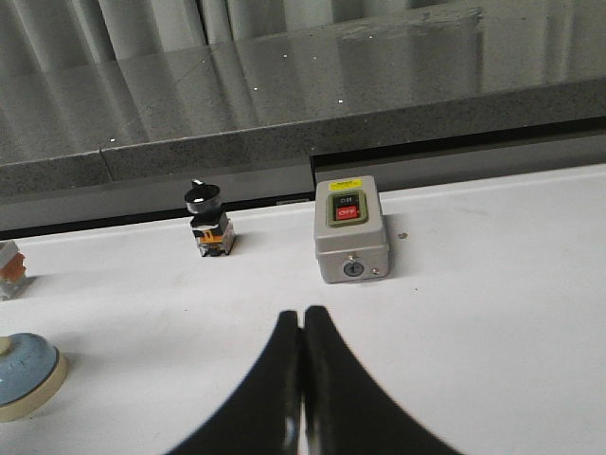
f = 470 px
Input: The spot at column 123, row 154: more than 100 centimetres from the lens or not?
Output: No.
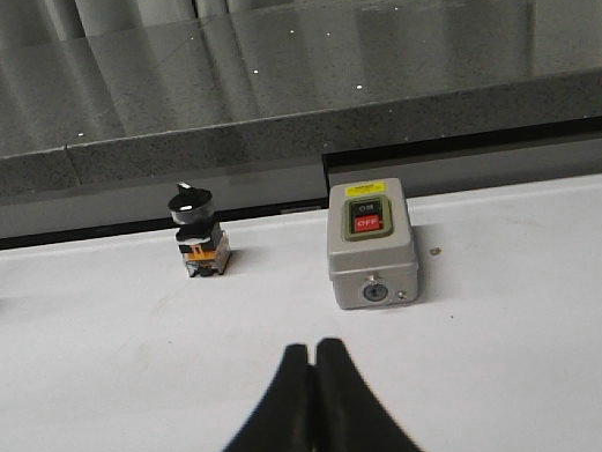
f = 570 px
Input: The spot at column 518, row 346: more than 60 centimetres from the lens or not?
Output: No.
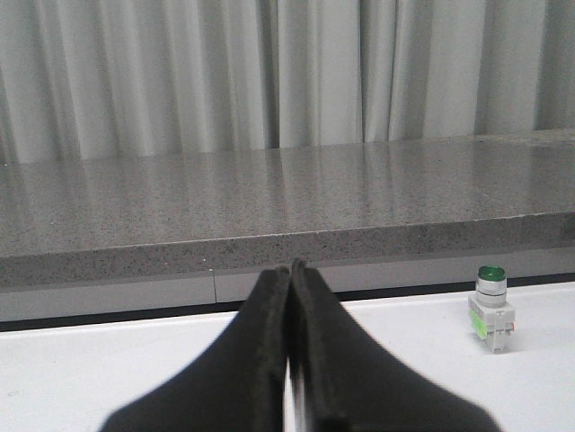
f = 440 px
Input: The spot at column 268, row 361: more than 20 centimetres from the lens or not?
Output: No.
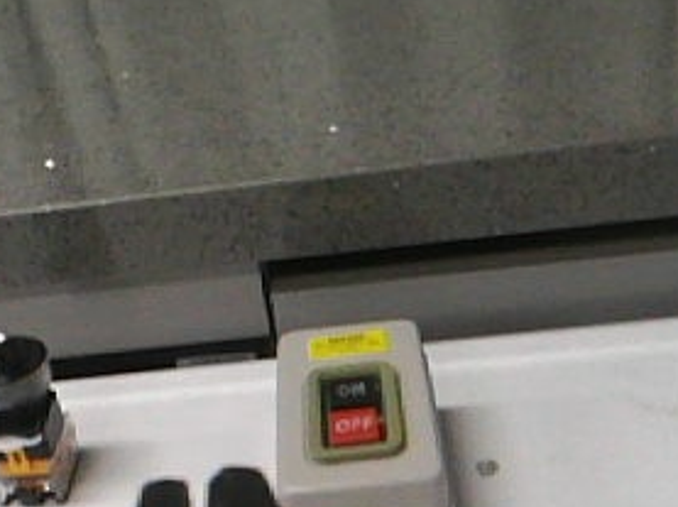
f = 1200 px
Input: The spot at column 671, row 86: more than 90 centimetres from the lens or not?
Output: No.
